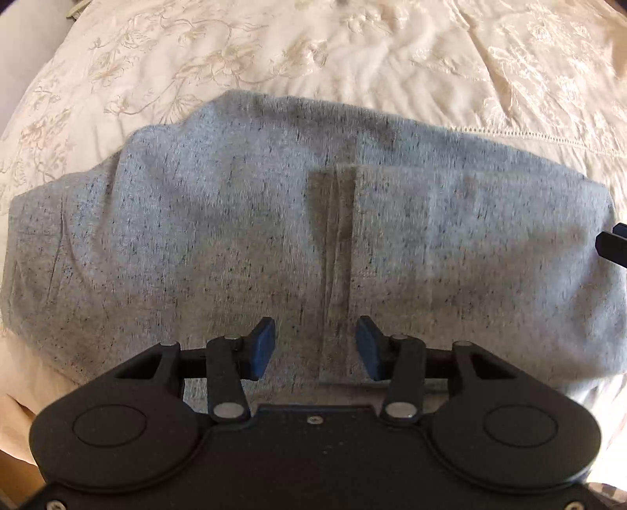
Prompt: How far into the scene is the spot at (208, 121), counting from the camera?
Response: 190 mm

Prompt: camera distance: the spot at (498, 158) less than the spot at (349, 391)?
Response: no

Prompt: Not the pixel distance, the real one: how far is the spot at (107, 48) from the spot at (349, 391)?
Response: 551 mm

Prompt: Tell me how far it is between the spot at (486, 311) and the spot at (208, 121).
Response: 227 mm

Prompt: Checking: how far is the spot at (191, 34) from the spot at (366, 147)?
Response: 283 mm

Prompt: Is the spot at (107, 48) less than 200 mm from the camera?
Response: no

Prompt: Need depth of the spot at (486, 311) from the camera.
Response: 149 mm

